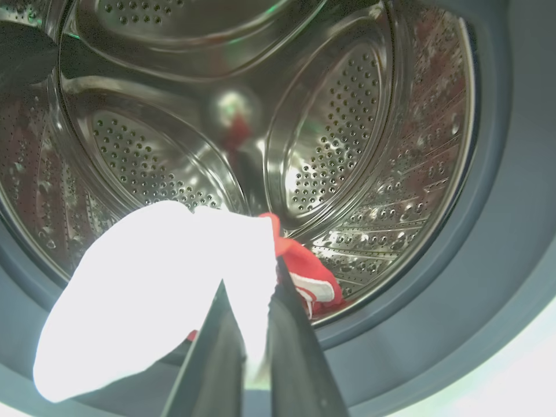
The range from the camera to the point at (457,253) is 185 millimeters.
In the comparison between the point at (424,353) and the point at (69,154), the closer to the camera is the point at (424,353).
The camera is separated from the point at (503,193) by 155 millimeters.
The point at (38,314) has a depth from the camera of 164 millimeters.
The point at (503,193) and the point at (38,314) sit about 282 millimeters from each other.
